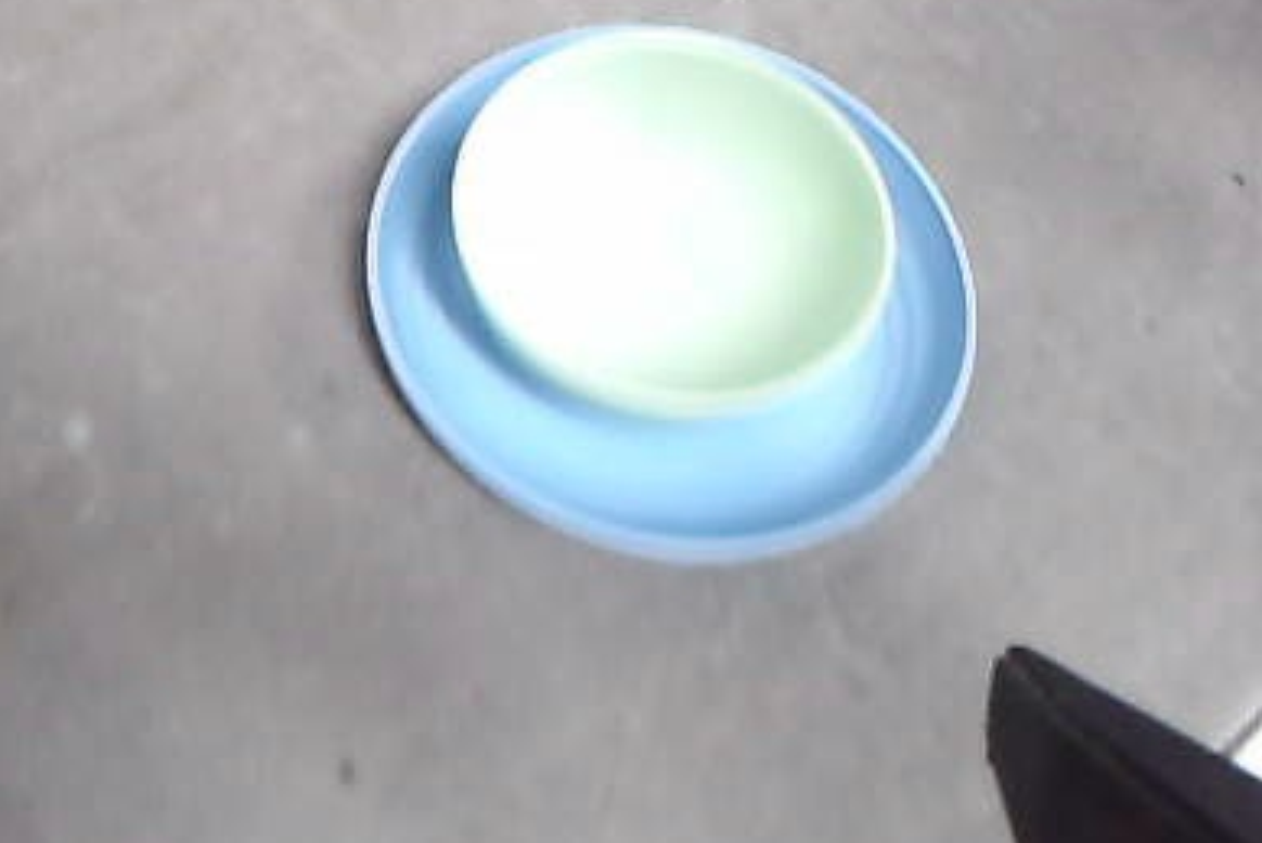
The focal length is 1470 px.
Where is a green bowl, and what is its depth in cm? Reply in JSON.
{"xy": [674, 226], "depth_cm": 51.3}
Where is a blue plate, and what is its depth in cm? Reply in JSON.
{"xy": [710, 489], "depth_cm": 46.3}
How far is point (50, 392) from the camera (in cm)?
46.7
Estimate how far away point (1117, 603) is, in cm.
46.4
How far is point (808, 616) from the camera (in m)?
0.45
